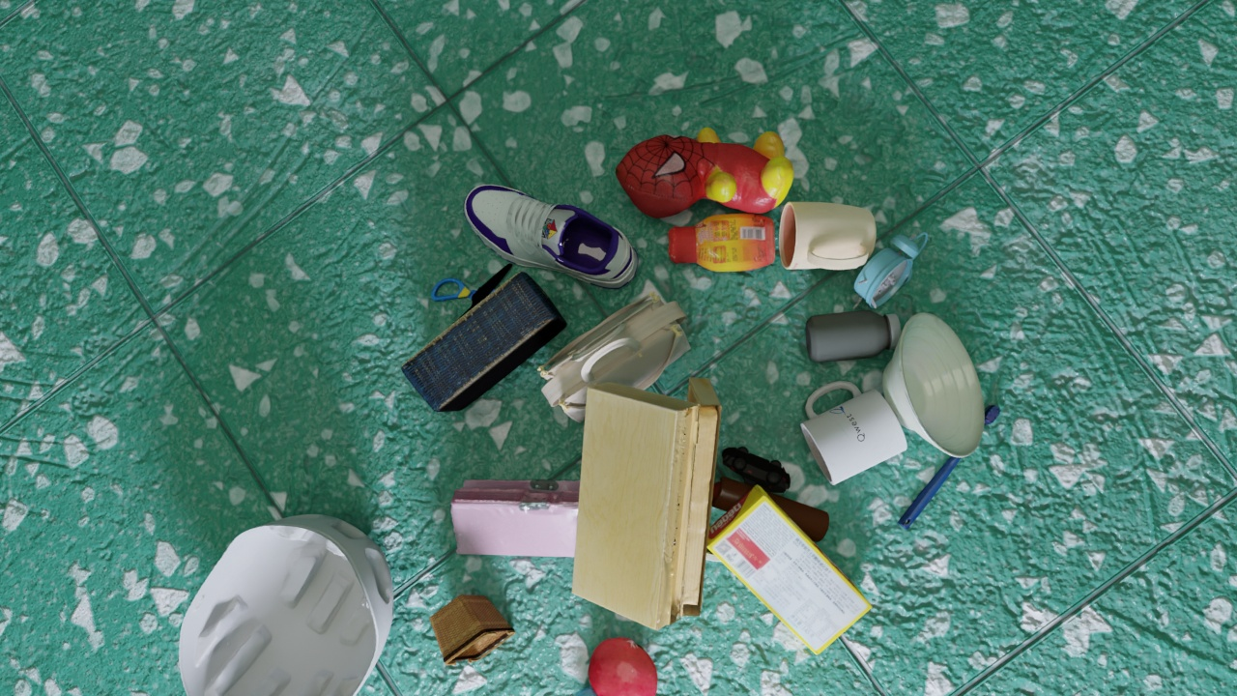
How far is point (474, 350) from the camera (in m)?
1.06
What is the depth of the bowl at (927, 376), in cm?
106.5
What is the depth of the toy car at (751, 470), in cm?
110.3
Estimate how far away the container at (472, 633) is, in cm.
108.3
